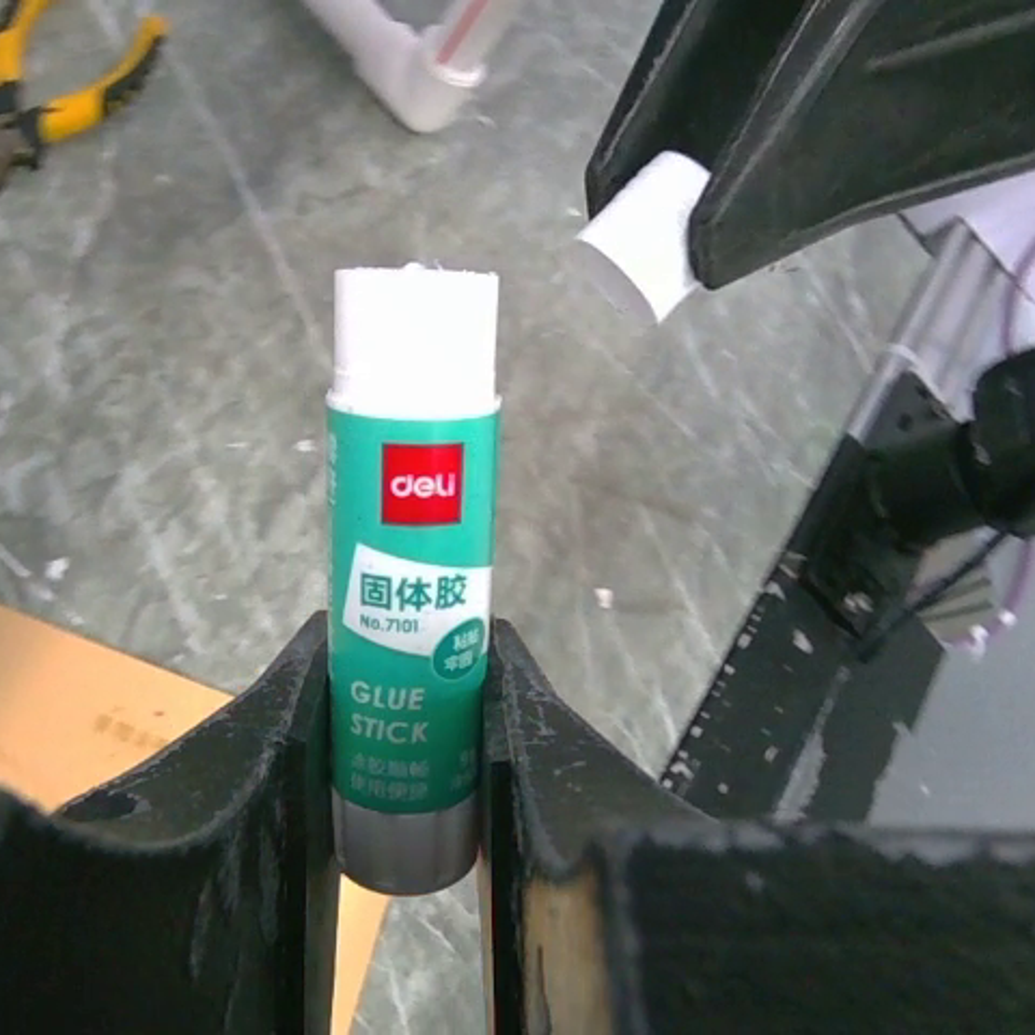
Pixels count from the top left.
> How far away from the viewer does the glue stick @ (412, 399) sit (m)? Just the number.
0.095
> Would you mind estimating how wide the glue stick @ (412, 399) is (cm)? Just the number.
1.8
